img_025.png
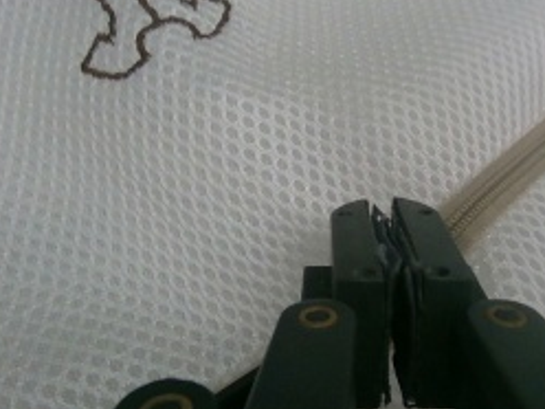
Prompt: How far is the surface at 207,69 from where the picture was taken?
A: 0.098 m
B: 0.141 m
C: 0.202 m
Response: B

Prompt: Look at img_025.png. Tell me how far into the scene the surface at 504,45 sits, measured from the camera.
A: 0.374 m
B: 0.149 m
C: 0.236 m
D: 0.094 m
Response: B

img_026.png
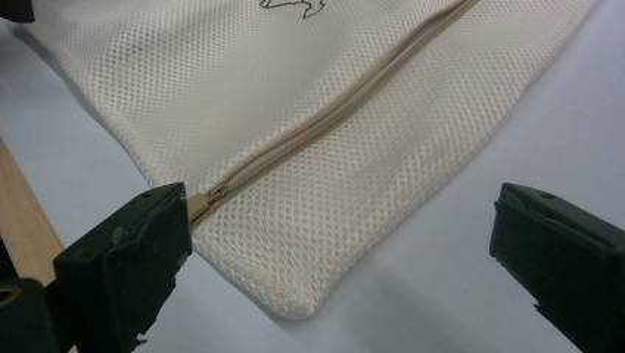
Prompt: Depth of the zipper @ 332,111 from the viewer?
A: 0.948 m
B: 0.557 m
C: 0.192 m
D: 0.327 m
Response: C

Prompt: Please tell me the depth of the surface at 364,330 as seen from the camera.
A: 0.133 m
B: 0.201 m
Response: A

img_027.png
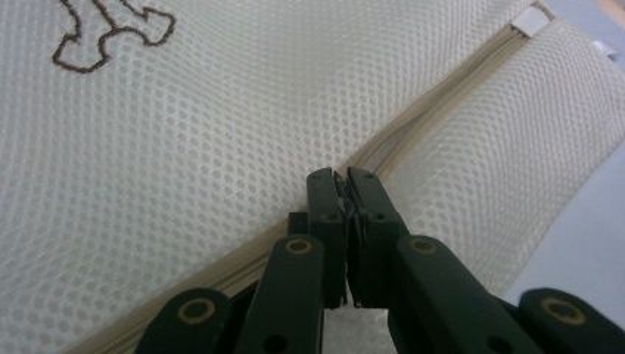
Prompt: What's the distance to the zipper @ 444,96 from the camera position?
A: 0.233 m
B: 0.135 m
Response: B

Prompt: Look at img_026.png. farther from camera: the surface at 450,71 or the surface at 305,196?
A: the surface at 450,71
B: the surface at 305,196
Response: A

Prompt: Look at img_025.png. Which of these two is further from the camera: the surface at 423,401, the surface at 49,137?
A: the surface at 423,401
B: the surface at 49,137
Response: B

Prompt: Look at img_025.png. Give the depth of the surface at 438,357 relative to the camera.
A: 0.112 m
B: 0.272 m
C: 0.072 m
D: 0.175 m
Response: C

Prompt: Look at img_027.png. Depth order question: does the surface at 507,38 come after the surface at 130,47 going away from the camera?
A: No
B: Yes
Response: B

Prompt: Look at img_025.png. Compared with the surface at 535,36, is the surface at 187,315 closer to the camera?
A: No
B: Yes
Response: B

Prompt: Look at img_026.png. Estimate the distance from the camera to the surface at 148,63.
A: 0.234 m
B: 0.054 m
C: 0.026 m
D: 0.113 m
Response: A

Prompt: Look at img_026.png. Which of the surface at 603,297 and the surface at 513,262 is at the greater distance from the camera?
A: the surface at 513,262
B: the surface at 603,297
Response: A

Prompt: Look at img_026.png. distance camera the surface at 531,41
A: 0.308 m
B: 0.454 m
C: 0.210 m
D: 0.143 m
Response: C

